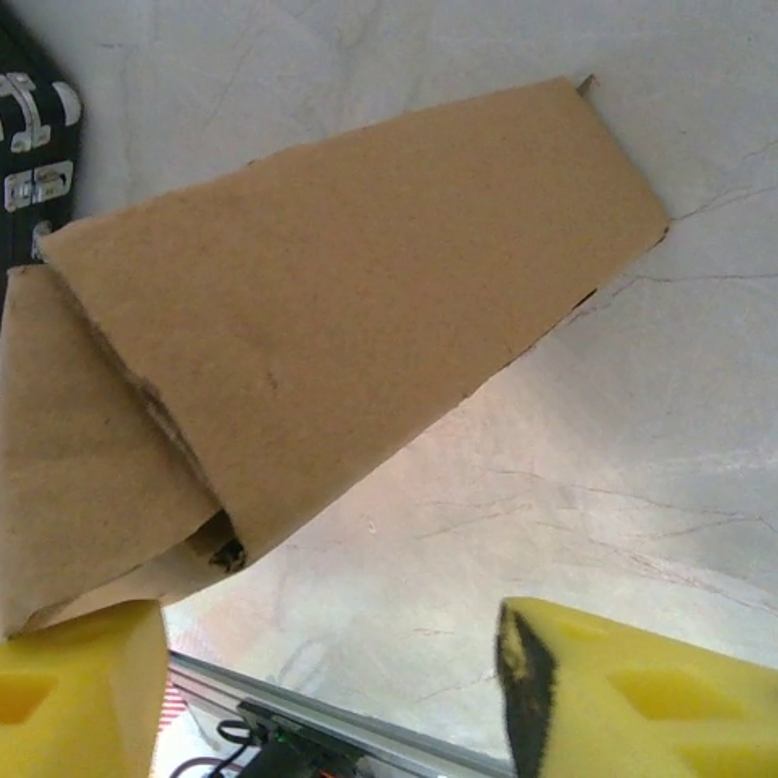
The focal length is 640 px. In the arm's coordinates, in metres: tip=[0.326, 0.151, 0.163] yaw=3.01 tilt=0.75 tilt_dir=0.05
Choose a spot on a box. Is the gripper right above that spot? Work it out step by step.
Box: pixel (328, 308)
Spot straight below the gripper: (676, 295)
Error right in the picture ≈ -0.025 m
Error up in the picture ≈ 0.034 m (measured in the arm's xy plane; from this camera angle, the point appears below the landing spot)
Picture right, in the arm's axes = (cos(yaw), sin(yaw)) = (cos(3.01), sin(3.01)) = (-0.991, 0.131)
Picture up, in the arm's axes = (-sin(yaw), cos(yaw)) = (-0.131, -0.991)
Move = error right · picture right + error up · picture up = -0.025 · (-0.991, 0.131) + 0.034 · (-0.131, -0.991) = (0.020, -0.037) m
Goal = tip + move = (0.326, 0.151) + (0.020, -0.037) = (0.346, 0.114) m
Distance to move = √(0.020² + (-0.037)²) = 0.042 m
Lined up (within 0.02 m)? 0.042 ≥ 0.02, so no
